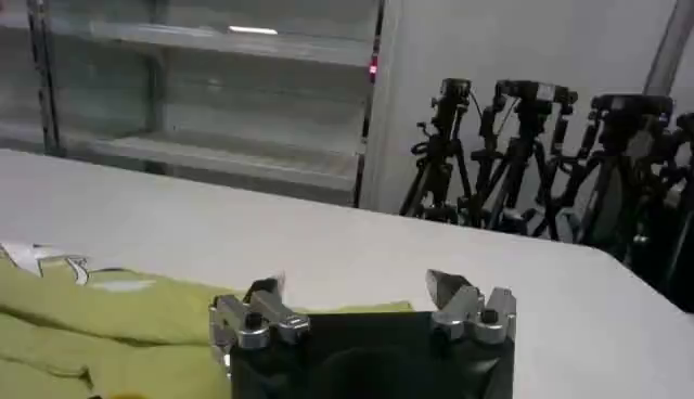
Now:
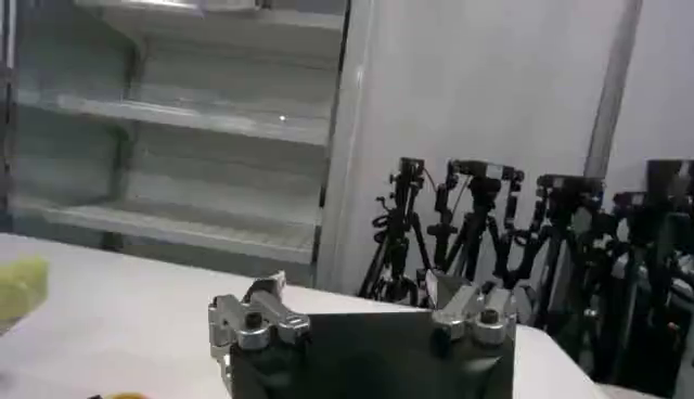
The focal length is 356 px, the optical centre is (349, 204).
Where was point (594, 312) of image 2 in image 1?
[644, 238]
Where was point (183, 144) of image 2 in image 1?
[215, 72]
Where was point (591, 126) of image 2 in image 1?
[663, 36]
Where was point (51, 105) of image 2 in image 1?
[84, 33]
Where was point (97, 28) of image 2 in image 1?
out of view
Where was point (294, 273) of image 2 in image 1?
[335, 197]
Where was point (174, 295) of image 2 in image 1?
[236, 217]
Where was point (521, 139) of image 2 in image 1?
[576, 55]
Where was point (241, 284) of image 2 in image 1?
[296, 207]
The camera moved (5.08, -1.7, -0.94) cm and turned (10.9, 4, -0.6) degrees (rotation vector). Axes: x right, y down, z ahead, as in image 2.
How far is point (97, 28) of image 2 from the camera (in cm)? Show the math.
In image 1: out of view, so can't triangulate
Depth ~ 123.1 cm
